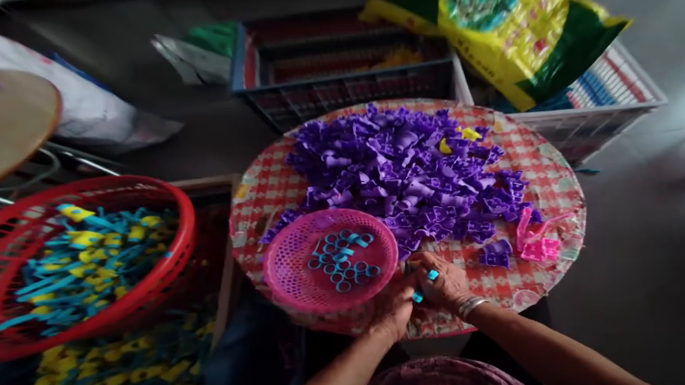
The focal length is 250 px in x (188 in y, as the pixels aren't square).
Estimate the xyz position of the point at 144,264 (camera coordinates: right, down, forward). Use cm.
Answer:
(-48.1, 25.0, 77.5)

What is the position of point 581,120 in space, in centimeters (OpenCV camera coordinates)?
(79.3, -33.5, 70.7)

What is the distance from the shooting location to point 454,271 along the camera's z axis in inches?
14.29

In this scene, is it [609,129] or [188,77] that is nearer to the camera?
[609,129]

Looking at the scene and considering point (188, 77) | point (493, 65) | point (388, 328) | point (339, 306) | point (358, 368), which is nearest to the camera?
point (358, 368)

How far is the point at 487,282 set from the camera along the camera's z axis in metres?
0.383

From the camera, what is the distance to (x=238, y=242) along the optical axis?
1.985 feet

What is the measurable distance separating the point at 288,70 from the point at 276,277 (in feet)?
5.019

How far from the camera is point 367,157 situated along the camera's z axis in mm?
558

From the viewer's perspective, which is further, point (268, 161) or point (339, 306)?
point (268, 161)

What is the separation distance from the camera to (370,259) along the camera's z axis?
18.93 inches

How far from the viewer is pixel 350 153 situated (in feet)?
1.939

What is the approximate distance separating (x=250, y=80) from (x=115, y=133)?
702 mm

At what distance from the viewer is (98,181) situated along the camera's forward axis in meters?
0.882

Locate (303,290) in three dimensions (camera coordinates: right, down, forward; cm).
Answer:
(-6.9, 23.6, 46.7)

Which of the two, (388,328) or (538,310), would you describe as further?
(538,310)

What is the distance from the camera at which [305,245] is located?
0.532m

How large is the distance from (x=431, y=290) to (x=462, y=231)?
168 millimetres

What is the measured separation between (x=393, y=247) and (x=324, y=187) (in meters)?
0.259

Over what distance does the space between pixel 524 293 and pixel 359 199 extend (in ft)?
1.305

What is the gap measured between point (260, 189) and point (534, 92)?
1097 mm

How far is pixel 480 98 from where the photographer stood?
113.1 centimetres

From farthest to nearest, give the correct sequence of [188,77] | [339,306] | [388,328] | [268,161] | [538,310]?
[188,77] → [268,161] → [538,310] → [339,306] → [388,328]
